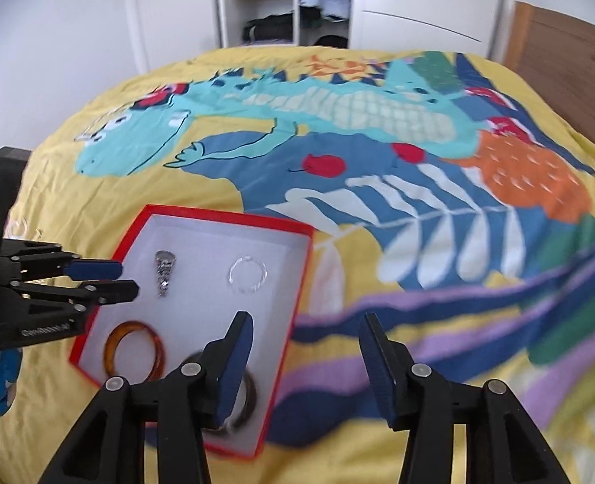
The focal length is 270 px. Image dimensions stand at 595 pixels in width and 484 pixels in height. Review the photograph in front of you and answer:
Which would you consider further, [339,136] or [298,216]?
[339,136]

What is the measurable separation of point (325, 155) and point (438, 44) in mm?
1222

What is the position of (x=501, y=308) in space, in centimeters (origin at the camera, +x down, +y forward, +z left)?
(6.7, 20.9, -20.8)

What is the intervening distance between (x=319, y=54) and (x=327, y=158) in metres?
0.728

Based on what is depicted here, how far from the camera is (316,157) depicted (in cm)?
37.7

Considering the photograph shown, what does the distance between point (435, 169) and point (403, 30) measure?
1.134 metres

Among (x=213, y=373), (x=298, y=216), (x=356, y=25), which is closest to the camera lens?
(x=213, y=373)

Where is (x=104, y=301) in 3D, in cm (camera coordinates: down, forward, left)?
(4.2, 15.5, 14.2)

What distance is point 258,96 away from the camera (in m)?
0.536

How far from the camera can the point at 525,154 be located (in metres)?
0.307

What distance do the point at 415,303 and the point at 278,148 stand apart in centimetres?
29.3

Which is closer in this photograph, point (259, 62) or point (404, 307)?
point (404, 307)

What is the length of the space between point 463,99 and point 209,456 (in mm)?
764

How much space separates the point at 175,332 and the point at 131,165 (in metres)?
0.337

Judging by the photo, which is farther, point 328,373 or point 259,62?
point 259,62

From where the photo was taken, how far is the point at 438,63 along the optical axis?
615 mm

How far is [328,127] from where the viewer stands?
427mm

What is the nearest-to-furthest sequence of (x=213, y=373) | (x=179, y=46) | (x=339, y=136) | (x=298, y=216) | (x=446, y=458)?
1. (x=446, y=458)
2. (x=213, y=373)
3. (x=298, y=216)
4. (x=339, y=136)
5. (x=179, y=46)

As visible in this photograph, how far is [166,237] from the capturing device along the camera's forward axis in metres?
0.291

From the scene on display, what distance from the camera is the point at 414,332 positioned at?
20.7 cm

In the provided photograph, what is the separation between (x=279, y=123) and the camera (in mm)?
439

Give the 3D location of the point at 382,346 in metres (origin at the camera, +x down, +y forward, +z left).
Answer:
(0.037, 0.086, -0.030)

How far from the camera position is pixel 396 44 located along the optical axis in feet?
3.274
